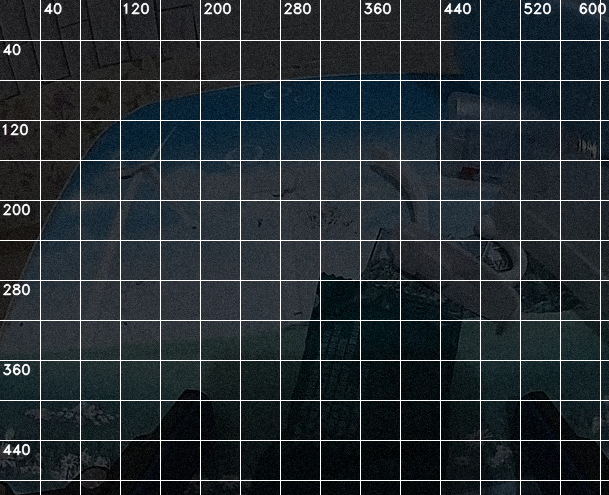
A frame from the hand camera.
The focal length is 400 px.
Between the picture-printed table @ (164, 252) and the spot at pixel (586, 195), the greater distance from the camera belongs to the picture-printed table @ (164, 252).
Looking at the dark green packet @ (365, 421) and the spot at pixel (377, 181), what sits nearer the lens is the dark green packet @ (365, 421).
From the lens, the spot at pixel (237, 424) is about 114 mm away.
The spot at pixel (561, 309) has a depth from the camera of 128 mm.
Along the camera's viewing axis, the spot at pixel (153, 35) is 654 mm out.
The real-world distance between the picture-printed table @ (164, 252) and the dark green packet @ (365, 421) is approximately 114 mm.
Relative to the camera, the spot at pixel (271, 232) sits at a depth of 171 mm.
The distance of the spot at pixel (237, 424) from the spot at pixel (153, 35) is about 765 mm.
